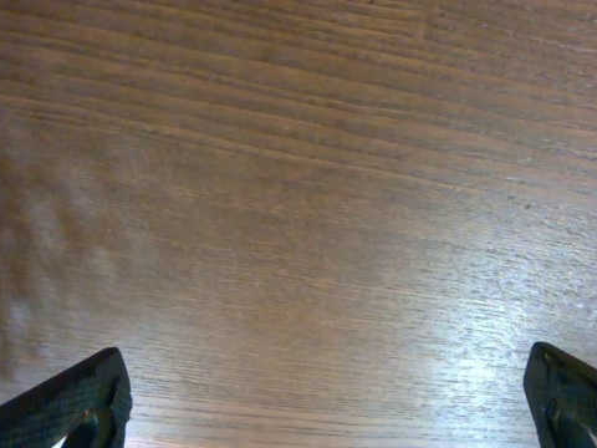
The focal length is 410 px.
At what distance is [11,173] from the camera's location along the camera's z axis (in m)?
0.176

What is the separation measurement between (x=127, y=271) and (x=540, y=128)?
0.187 metres

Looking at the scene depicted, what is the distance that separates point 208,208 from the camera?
0.573 feet

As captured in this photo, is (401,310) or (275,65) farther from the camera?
(401,310)

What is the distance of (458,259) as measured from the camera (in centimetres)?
17.5

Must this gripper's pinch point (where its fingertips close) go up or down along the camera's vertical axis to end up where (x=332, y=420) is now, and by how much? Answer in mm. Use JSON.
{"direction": "down", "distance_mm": 74}

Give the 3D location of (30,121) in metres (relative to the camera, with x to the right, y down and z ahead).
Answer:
(-0.105, -0.040, 0.166)

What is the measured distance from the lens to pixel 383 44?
0.143 meters

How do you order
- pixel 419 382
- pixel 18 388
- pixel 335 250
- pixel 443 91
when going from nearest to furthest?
pixel 443 91
pixel 335 250
pixel 419 382
pixel 18 388

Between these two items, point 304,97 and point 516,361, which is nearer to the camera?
point 304,97

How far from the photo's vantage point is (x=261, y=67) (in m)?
0.150

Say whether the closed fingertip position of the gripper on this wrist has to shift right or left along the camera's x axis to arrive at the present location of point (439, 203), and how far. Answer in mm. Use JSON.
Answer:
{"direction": "right", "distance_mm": 53}

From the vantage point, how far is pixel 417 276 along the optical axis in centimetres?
18.0

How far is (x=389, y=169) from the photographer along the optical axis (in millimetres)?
161

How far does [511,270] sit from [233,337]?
136 millimetres

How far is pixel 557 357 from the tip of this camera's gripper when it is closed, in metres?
0.051

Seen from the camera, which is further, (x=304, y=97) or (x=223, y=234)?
(x=223, y=234)

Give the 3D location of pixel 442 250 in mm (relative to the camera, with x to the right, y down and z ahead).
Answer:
(63, 12, 173)

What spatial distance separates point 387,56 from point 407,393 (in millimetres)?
166

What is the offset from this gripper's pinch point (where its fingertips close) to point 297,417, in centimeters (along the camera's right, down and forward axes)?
(-0.6, 7.3, 12.7)

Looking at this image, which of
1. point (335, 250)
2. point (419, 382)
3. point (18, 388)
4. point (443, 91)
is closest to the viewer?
point (443, 91)

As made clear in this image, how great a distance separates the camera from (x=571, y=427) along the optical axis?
74 mm

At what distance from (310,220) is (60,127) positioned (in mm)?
106

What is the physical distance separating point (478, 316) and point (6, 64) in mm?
222

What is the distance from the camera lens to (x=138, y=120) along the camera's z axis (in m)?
0.162

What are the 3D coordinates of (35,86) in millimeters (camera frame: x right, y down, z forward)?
(-99, -52, 160)

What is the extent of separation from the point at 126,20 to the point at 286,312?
13.5cm
